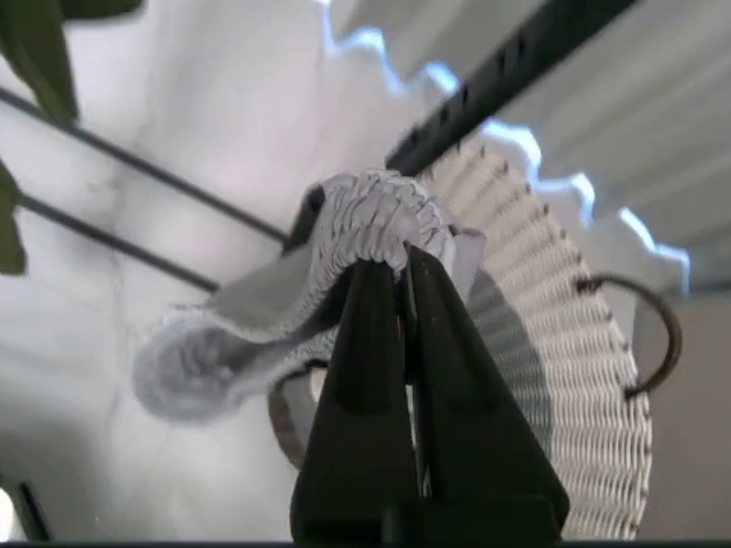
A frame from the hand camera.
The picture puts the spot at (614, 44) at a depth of 91.3 centimetres.
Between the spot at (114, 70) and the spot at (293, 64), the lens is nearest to the spot at (114, 70).
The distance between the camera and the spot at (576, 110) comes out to 107.1 centimetres.
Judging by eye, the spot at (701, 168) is 104.8 centimetres from the camera.
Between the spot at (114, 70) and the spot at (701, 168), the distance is 118.5 centimetres.
